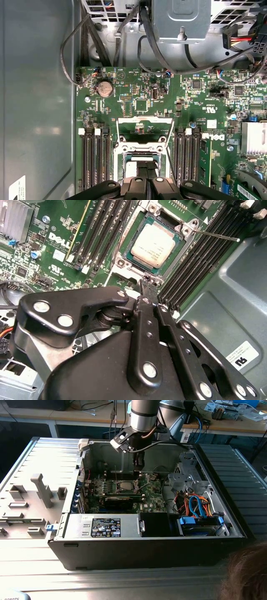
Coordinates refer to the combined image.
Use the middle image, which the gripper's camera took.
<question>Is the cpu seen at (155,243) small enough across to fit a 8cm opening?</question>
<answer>yes</answer>
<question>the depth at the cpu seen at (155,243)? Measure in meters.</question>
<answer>0.190m.</answer>
